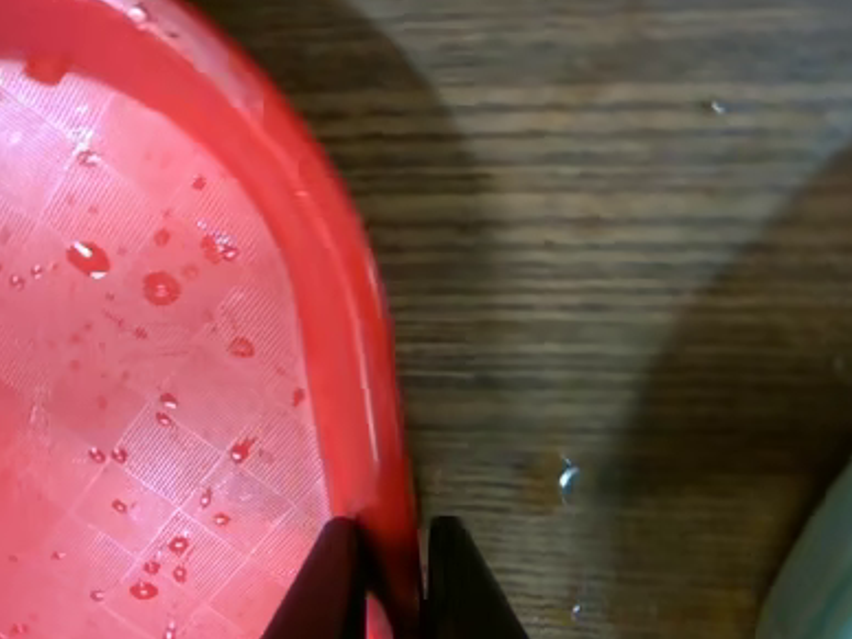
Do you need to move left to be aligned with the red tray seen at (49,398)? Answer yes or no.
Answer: yes
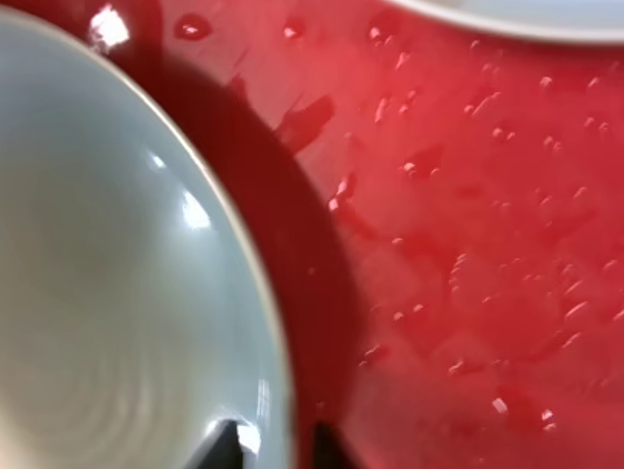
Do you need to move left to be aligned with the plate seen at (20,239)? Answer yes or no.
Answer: yes
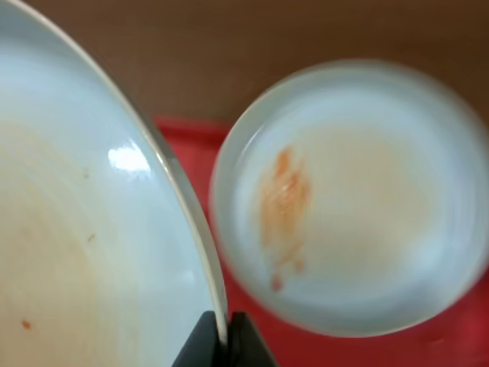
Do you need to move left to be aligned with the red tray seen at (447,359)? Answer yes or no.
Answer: no
